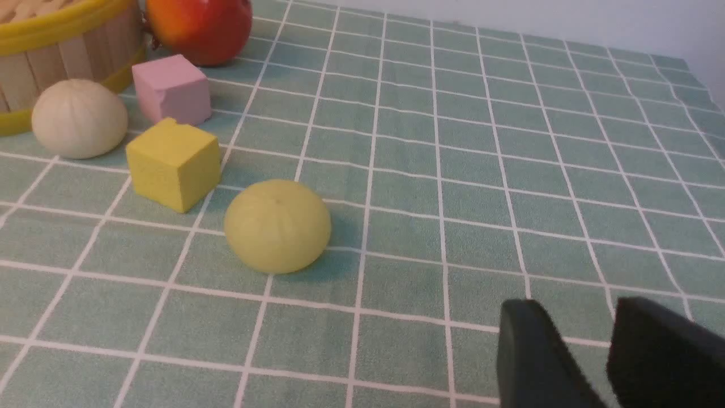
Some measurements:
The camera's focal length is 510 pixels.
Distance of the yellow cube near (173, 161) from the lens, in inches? 10.9 in.
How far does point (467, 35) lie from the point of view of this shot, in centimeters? 53.4 cm.
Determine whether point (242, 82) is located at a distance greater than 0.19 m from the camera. Yes.
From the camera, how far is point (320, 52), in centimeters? 46.3 cm.
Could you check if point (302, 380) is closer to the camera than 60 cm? Yes.
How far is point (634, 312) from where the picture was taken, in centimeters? 10.7 cm.
